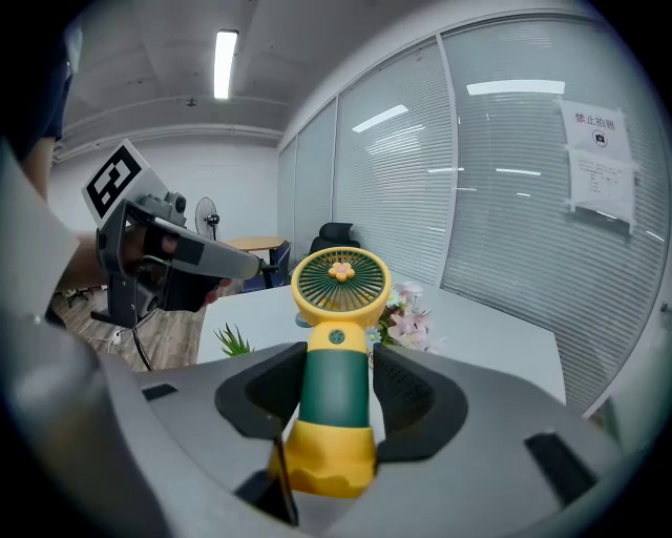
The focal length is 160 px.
From the lens, the yellow handheld fan near 341,285 is about 12 cm away.
The vector from the point at 371,277 to the point at 355,348 has a length of 5 cm.
The distance from the camera to the small green sprig near 233,339 is 24 cm.
When the point at 317,124 and the point at 218,319 are compared by camera distance, the farther is the point at 317,124.
